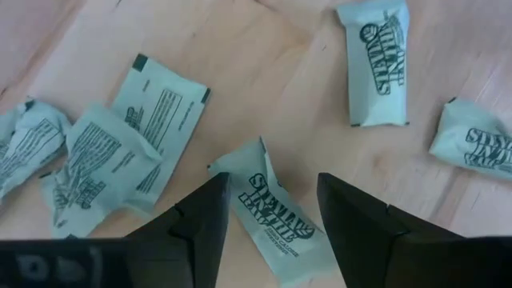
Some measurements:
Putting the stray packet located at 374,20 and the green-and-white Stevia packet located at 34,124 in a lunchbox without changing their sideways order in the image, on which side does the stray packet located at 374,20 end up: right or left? right
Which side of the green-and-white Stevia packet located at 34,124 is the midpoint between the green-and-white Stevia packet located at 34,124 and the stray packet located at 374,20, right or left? right
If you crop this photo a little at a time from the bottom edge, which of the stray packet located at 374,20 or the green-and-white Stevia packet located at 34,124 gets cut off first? the green-and-white Stevia packet
